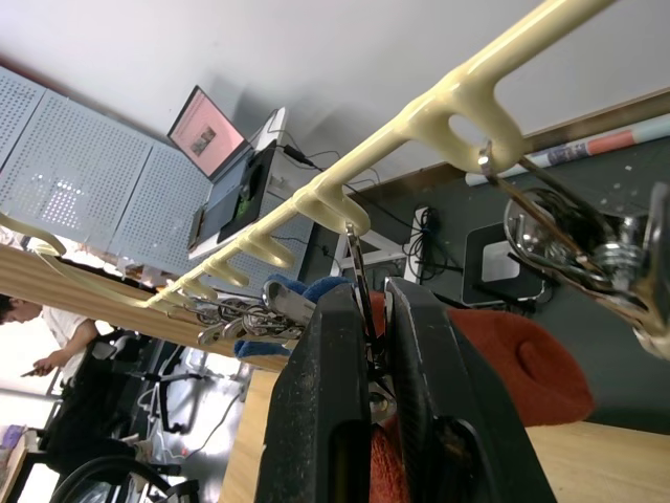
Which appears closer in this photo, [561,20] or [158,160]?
[561,20]

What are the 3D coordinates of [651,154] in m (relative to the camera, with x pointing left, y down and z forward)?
(-0.736, -0.217, 0.936)

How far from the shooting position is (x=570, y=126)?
1024mm

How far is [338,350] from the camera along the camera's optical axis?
0.229 feet

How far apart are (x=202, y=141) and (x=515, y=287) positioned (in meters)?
1.036

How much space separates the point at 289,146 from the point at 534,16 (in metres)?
1.046

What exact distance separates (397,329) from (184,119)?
138.9 centimetres

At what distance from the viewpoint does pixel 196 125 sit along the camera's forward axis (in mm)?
1294

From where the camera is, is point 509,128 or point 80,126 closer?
point 509,128

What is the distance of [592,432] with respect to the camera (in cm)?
26.1

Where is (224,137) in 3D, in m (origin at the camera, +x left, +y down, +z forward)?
(0.343, -0.343, 1.266)

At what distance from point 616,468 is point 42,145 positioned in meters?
1.752

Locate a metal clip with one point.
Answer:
(356, 274)

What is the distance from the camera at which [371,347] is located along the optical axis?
0.095 metres

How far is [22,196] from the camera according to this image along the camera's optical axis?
1.387m

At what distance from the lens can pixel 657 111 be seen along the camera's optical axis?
924 mm

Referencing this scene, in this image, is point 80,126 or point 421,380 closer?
point 421,380

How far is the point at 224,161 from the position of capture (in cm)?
133.7
